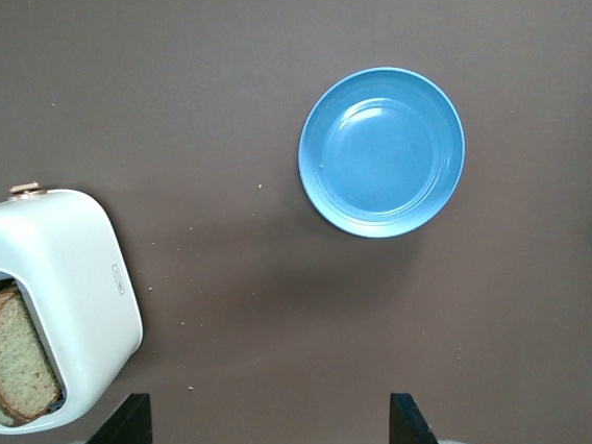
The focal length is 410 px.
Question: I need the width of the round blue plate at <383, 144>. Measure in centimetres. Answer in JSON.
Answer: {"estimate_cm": 19.6}

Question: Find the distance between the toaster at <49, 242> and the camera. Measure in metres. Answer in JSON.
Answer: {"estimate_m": 0.373}

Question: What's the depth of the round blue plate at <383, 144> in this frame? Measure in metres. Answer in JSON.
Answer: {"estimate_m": 0.492}

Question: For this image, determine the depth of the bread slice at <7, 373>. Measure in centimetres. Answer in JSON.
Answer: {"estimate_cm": 33.0}

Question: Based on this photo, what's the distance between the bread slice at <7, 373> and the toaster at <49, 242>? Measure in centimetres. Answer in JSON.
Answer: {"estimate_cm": 11.7}

